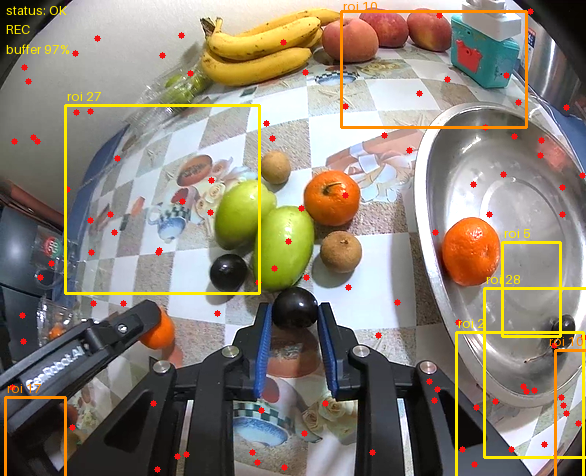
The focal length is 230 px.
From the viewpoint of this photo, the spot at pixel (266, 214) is 14 centimetres away.
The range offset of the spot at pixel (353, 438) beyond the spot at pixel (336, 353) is 3 centimetres.
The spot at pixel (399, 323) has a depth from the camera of 12 centimetres.
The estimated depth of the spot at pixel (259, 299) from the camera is 16 centimetres.
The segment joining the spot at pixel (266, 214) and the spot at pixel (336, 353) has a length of 10 centimetres.
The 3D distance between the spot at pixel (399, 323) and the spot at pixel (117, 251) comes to 33 centimetres.
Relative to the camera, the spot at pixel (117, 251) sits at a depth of 24 centimetres.
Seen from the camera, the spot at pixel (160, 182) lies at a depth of 24 centimetres.
